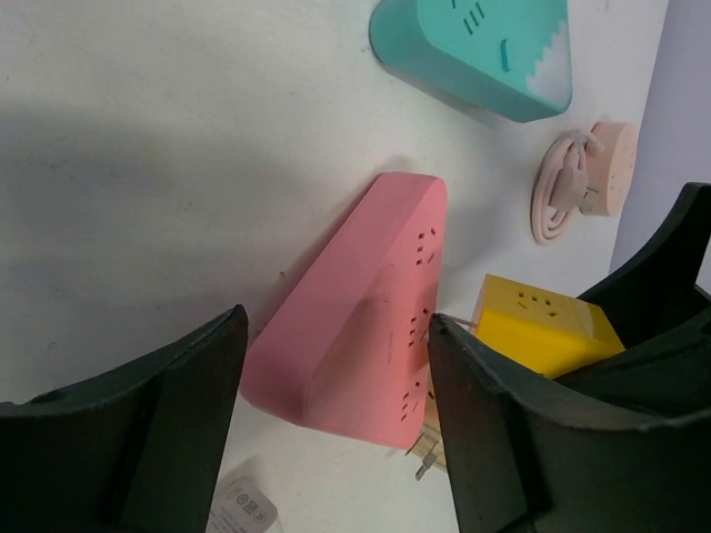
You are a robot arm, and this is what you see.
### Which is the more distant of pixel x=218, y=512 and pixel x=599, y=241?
pixel x=599, y=241

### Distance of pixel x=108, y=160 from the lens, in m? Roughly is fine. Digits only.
0.13

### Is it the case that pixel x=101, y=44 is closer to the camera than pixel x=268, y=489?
Yes

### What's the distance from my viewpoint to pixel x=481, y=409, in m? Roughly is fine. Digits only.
0.09

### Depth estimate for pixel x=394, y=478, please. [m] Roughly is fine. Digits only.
0.30

